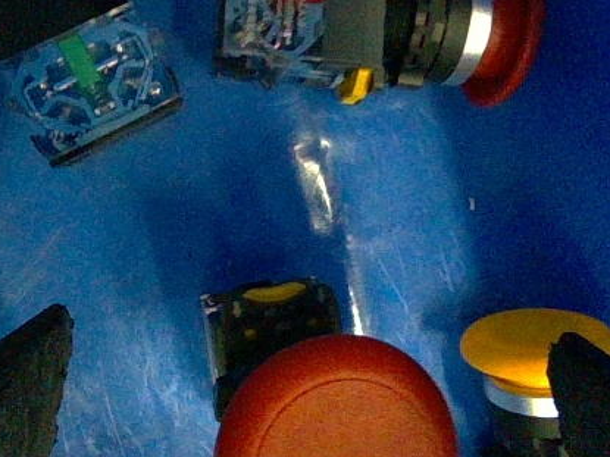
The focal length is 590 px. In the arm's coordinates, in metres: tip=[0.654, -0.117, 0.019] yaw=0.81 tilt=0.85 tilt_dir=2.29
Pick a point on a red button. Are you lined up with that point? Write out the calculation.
Red button: pixel (334, 447)
Where the gripper would land if lowered vertically: (307, 330)
Offset right in the picture ≈ 0.001 m
Offset up in the picture ≈ -0.018 m
Picture right, in the arm's axes = (cos(yaw), sin(yaw)) = (cos(0.81), sin(0.81)) = (0.689, 0.724)
Picture up, in the arm's axes = (-sin(yaw), cos(yaw)) = (-0.724, 0.689)
Move = offset right × picture right + offset up × picture up = 0.001 × (0.689, 0.724) + (-0.018) × (-0.724, 0.689) = (0.014, -0.012) m
Goal = tip + move = (0.654, -0.117) + (0.014, -0.012) = (0.668, -0.129) m
Length of the move = √(0.014² + (-0.012)²) = 0.018 m
Lined up (within 0.02 m)? 0.018 < 0.02, so yes
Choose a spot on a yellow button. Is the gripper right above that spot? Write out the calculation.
Yellow button: pixel (537, 354)
Where the gripper would land if lowered vertically: (307, 330)
Offset right in the picture ≈ 0.064 m
Offset up in the picture ≈ 0.000 m
Picture right, in the arm's axes = (cos(yaw), sin(yaw)) = (cos(0.81), sin(0.81)) = (0.689, 0.724)
Picture up, in the arm's axes = (-sin(yaw), cos(yaw)) = (-0.724, 0.689)
Move = offset right × picture right + offset up × picture up = 0.064 × (0.689, 0.724) + 0.000 × (-0.724, 0.689) = (0.044, 0.046) m
Goal = tip + move = (0.654, -0.117) + (0.044, 0.046) = (0.698, -0.071) m
Length of the move = √(0.044² + 0.046²) = 0.064 m
Lined up (within 0.02 m)? 0.064 ≥ 0.02, so no
